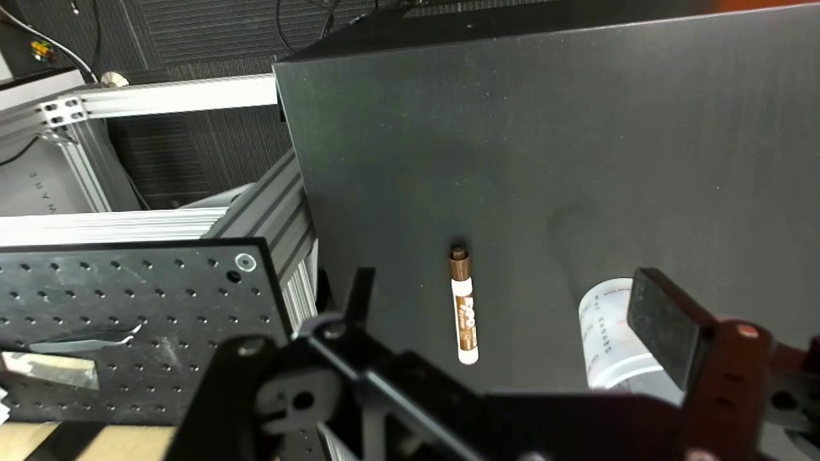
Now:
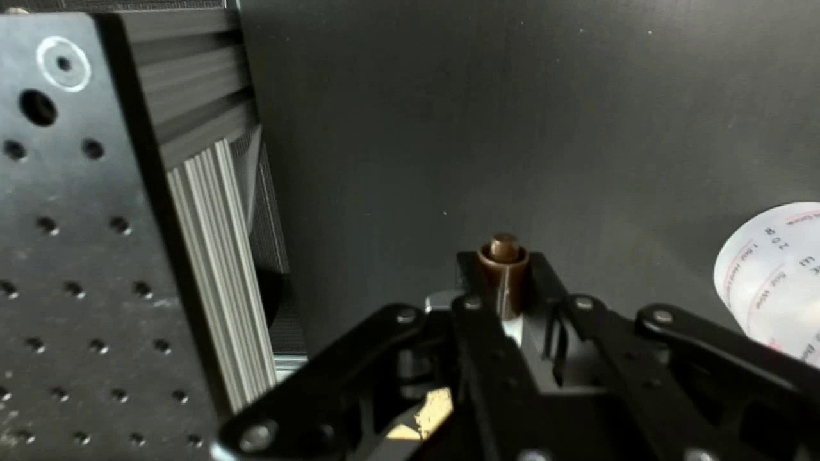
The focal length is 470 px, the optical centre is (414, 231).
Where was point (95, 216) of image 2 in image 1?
[253, 314]
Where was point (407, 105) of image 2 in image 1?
[394, 230]
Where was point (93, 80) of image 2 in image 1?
[256, 267]
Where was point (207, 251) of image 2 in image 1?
[297, 321]
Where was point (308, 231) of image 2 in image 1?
[344, 292]
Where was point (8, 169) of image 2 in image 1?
[219, 298]
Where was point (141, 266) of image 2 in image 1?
[272, 333]
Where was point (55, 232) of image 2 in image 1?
[236, 321]
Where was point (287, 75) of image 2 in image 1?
[329, 218]
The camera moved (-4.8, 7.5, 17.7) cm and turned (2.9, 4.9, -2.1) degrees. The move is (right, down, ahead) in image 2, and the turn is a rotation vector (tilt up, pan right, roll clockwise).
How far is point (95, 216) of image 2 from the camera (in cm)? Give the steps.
In image 1: (253, 314)
Lens distortion: small
Without the rotation = (253, 314) rotated by (-2.9, -4.9, 2.1) degrees = (201, 335)
Disparity in y = 335 − 216 = 119 px
Pixels from centre = 335 − 231 = 104 px
Depth = (focal length × move down − pixels from centre × move ahead) ÷ disparity = (470 × 7.5 − 104 × 17.7) ÷ 119 = (3525 − 1840.8) ÷ 119 = 1684.2 ÷ 119 = 14.2 cm
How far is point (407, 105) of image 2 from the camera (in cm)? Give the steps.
In image 1: (394, 230)
Lens distortion: small
Without the rotation = (394, 230) rotated by (-2.9, -4.9, 2.1) degrees = (353, 252)
Disparity in y = 252 − 105 = 147 px
Pixels from centre = 252 − 231 = 21 px
Depth = (focal length × move down − pixels from centre × move ahead) ÷ disparity = (470 × 7.5 − 21 × 17.7) ÷ 147 = (3525 − 371.7) ÷ 147 = 3153.3 ÷ 147 = 21.5 cm
